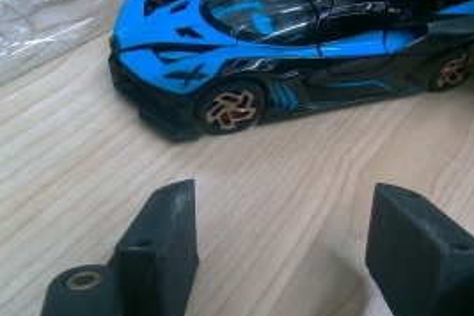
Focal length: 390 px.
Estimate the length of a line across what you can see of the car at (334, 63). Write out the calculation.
Actual span ≈ 13.2 cm
Endpoints: (109, 63), (471, 63)
Span in pixels = 471 − 109 = 362 px
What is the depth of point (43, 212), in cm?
11.1
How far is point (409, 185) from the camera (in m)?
0.13
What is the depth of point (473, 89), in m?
0.16
